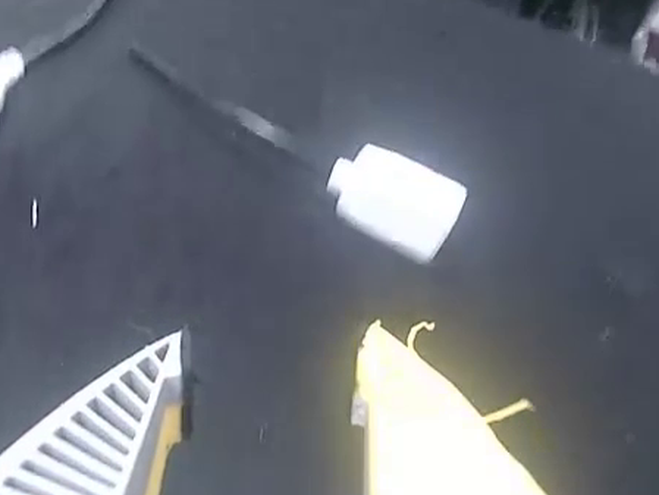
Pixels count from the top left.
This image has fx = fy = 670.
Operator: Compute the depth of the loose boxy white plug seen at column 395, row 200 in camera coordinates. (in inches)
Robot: About 11.2 inches.
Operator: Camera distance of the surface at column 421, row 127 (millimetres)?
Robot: Looks like 345 millimetres.
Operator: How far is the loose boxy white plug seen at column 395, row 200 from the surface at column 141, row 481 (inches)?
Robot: That's roughly 8.0 inches.
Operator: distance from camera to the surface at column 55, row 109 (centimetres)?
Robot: Roughly 29.8 centimetres.
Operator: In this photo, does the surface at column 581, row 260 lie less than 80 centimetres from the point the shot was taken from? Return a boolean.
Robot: true
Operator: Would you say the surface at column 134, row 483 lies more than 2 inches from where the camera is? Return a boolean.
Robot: true
